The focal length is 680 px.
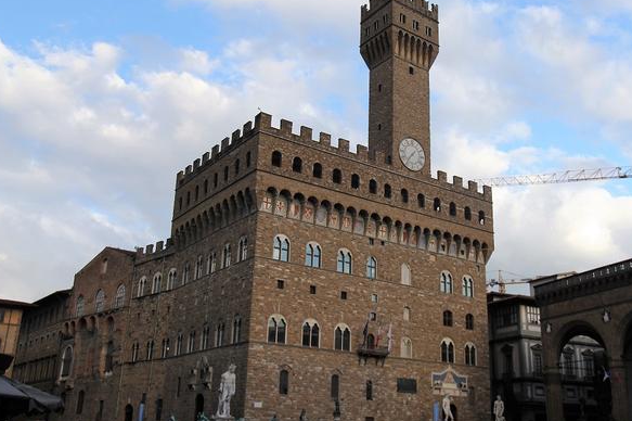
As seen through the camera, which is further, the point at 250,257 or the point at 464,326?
the point at 464,326

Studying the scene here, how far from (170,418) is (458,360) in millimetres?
17362

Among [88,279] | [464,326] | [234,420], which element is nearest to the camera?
[234,420]

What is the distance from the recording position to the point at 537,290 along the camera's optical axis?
40.2 m

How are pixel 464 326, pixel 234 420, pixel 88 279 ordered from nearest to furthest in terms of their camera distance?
pixel 234 420 < pixel 464 326 < pixel 88 279

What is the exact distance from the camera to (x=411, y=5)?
151 ft

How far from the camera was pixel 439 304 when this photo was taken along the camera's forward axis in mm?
42239

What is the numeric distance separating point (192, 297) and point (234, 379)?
8679 millimetres

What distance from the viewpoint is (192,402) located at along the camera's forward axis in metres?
37.9

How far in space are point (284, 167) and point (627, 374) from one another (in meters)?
23.2

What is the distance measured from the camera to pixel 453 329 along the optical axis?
140ft

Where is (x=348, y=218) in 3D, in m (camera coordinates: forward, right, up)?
(39.75, 1.90, -0.47)

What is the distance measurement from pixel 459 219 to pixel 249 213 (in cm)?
1484

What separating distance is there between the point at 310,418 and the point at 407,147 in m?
17.8

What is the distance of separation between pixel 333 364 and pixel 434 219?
468 inches

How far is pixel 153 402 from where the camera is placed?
1662 inches

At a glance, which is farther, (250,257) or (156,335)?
(156,335)

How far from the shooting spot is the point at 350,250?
39462 millimetres

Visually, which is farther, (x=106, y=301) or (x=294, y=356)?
(x=106, y=301)

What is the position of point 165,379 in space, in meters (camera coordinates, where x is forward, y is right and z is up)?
(41.91, -9.01, -10.09)

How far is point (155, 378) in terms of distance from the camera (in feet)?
141

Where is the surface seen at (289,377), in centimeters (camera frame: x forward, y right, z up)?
(3516, -130, -844)

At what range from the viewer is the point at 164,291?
4506cm
